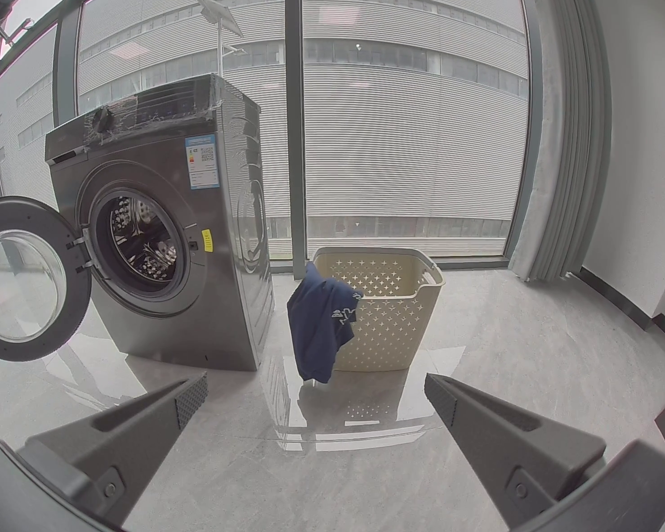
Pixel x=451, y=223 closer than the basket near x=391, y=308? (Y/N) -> N.
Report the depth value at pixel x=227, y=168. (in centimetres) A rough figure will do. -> 45 centimetres.
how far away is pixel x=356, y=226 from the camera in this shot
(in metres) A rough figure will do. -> 1.33 metres.
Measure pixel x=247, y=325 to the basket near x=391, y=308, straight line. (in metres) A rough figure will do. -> 0.40 metres.
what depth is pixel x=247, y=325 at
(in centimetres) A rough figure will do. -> 61 centimetres.
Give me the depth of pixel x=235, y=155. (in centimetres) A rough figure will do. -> 48 centimetres.
